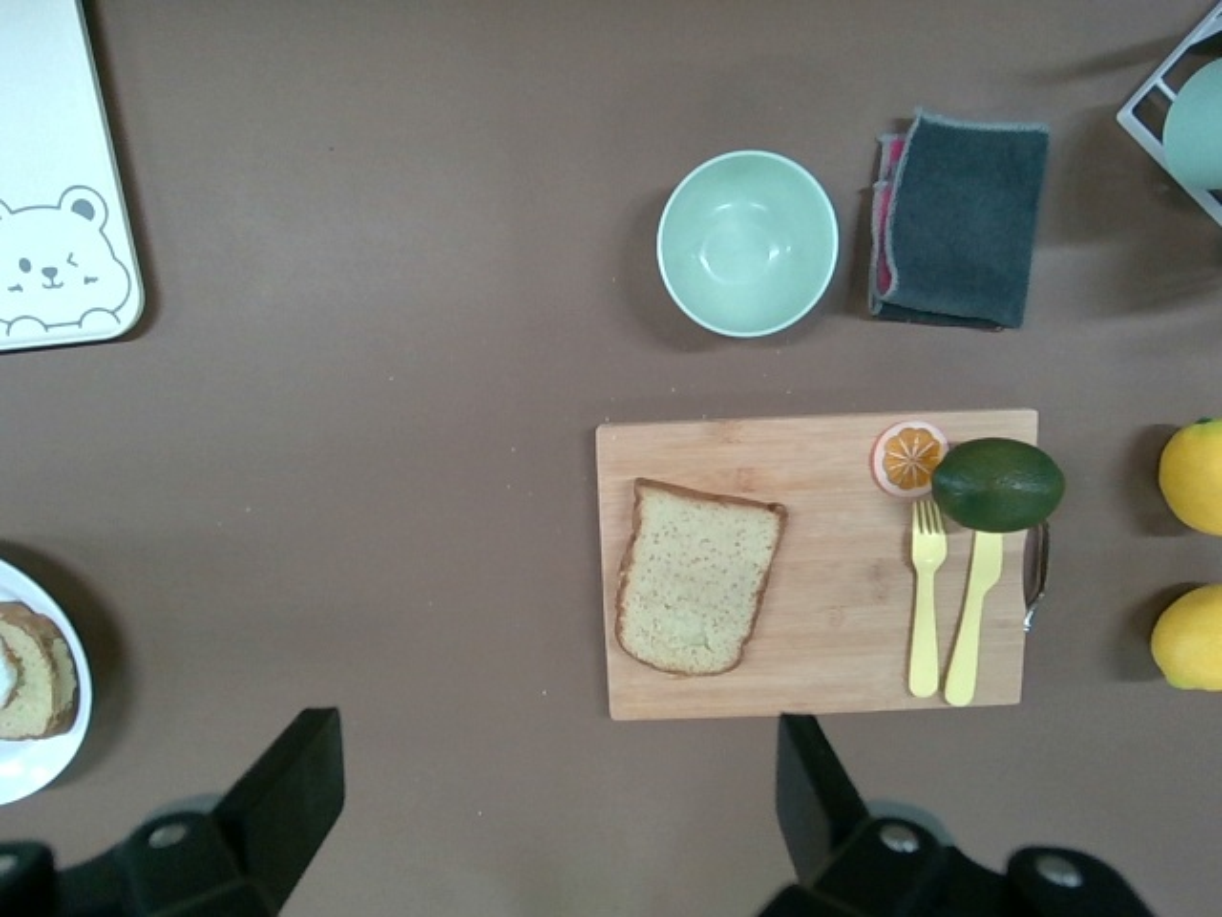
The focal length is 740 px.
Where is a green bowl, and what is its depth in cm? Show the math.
Location: (749, 243)
Opposite edges: (747, 151), (747, 337)
Apparent size = 337 - 151 = 186 px
True size ≈ 12.1 cm
Distance from the camera = focal length · true size / apparent size = 740 · 12.1 / 186 = 48.1 cm
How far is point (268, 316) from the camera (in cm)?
55.7
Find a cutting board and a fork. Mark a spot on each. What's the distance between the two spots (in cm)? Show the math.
Cutting board: pixel (829, 640), depth ≈ 58.2 cm
Fork: pixel (927, 520), depth ≈ 55.6 cm
Gap in the image plane ≈ 11.7 cm
Depth gap = 58.2 - 55.6 = 2.6 cm
Straight-line distance = √(gap in the image plane² + depth gap²) = √(11.7² + 2.6²) = 12.0 cm
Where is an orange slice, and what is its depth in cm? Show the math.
Location: (905, 457)
Opposite edges: (891, 493), (921, 421)
Apparent size = √((921 - 891)² + (493 - 421)²) = 78 px
True size ≈ 5.8 cm
Distance from the camera = focal length · true size / apparent size = 740 · 5.8 / 78 = 55.0 cm
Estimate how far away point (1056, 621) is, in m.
0.585
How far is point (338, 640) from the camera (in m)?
0.601
